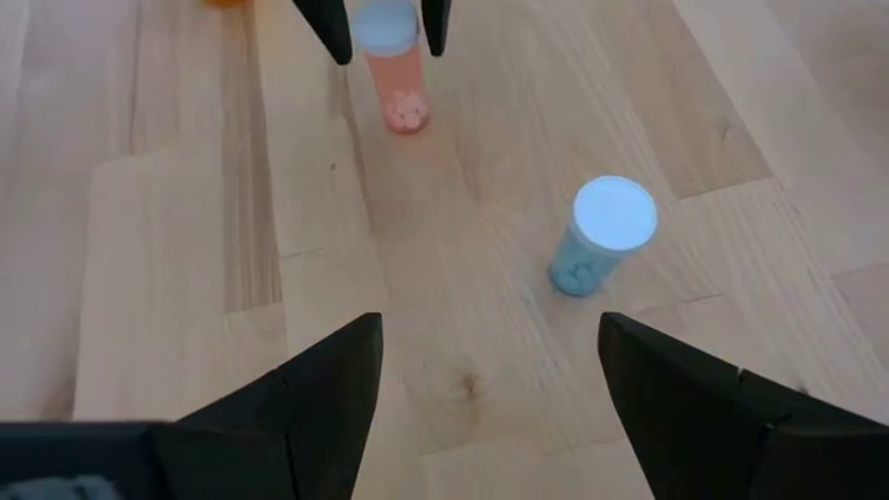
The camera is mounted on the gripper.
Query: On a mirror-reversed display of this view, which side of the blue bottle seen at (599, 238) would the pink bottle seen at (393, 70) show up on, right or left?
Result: right
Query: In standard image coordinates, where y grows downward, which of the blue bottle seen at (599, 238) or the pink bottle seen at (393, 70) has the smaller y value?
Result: the pink bottle
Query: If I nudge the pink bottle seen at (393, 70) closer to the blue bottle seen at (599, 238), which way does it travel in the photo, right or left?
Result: right
